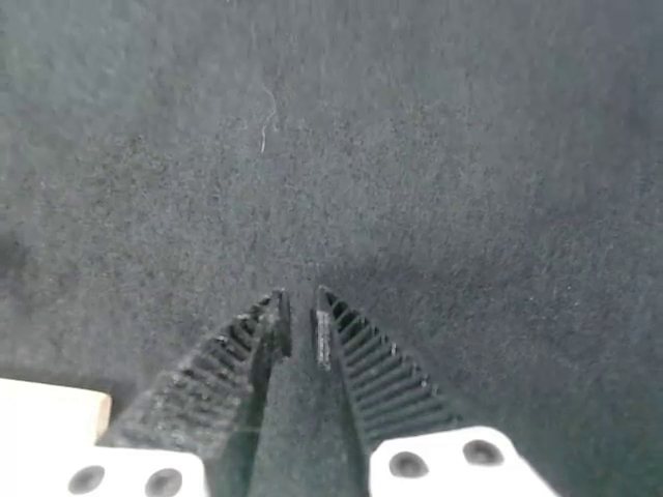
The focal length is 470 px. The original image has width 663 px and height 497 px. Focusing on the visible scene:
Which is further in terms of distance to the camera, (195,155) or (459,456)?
(195,155)

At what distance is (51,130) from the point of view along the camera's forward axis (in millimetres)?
142

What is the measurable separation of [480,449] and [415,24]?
0.405ft

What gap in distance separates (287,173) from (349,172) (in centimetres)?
1.9

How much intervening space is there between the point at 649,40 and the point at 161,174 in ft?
0.520

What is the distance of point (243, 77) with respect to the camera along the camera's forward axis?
0.145 metres

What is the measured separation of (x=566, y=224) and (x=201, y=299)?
0.373 feet

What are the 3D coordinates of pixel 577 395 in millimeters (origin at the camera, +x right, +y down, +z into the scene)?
(77, 47, 144)

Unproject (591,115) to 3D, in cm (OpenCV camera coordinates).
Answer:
(8.2, -3.9, 14.7)

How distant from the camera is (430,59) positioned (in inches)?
5.76

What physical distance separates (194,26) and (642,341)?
0.552ft

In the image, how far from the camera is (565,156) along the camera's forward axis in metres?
0.146

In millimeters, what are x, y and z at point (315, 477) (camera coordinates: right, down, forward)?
(-3, 71, 141)

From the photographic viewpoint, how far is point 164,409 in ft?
0.276

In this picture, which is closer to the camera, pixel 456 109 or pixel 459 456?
pixel 459 456

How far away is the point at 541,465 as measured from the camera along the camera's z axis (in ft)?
0.468

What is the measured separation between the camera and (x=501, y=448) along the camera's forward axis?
0.075 metres

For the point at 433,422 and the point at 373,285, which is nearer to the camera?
the point at 433,422

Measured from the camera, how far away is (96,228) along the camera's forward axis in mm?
142

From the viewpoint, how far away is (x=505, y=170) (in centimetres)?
14.5

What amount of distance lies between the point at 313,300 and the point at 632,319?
98mm
